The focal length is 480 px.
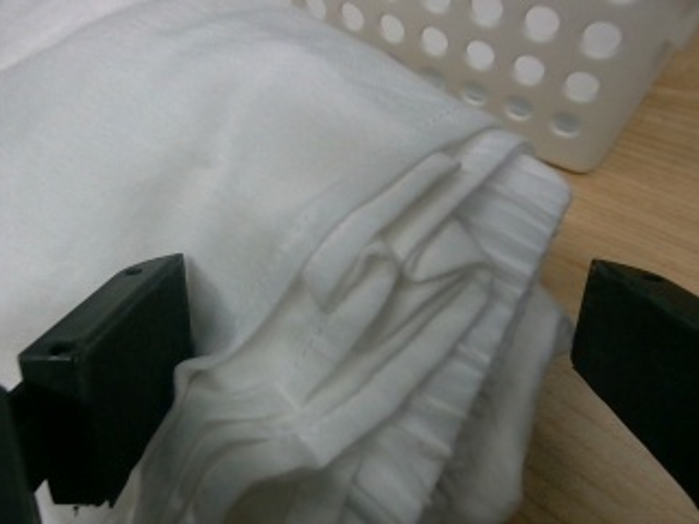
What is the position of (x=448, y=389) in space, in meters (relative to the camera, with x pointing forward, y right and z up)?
(0.077, 0.016, -0.021)

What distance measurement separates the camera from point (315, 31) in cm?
11.2

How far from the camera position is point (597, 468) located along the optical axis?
12.3 cm

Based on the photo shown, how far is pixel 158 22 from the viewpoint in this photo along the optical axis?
0.388 ft

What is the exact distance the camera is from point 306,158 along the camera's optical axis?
0.338 ft

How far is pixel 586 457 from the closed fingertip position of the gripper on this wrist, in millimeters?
72

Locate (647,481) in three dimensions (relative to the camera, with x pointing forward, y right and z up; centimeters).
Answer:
(12.0, 7.4, -5.5)

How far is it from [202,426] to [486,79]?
0.13m

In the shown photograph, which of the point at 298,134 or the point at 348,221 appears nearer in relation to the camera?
the point at 348,221

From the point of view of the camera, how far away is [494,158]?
0.288ft

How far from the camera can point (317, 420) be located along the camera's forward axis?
0.07 meters

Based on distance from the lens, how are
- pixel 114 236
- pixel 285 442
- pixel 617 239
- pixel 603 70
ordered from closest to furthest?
pixel 285 442 < pixel 114 236 < pixel 603 70 < pixel 617 239

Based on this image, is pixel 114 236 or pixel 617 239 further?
pixel 617 239

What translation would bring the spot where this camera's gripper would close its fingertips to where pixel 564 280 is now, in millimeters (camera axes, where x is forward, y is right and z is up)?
(35, 61, 1)

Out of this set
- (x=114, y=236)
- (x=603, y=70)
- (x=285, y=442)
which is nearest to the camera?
(x=285, y=442)

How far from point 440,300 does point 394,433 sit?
23 millimetres

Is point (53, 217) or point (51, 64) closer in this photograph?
point (53, 217)

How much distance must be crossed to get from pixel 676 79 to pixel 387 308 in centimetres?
17.2

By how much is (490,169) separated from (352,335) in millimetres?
40

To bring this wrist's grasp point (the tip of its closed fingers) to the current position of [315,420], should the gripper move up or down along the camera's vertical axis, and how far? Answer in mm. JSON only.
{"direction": "down", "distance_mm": 17}

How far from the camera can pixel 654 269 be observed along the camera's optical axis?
14.7cm

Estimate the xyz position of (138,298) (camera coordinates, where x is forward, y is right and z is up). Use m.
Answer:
(0.074, -0.033, -0.006)

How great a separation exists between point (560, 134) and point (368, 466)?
121 mm

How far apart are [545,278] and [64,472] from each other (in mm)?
134

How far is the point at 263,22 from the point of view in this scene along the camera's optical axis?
0.12m

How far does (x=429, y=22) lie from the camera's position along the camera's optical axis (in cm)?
14.0

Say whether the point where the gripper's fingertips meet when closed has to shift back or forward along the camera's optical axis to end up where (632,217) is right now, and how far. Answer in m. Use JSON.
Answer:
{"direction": "forward", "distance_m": 0.043}
